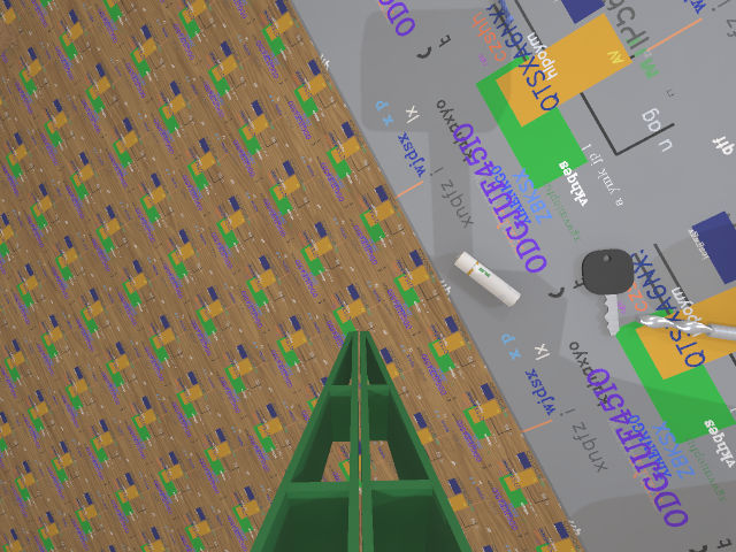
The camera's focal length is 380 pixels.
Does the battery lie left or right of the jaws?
right
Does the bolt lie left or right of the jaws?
right
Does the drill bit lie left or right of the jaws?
right
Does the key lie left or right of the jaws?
right
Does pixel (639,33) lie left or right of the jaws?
right
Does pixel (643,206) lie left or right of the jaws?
right
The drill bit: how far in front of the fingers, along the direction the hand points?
6.3 centimeters
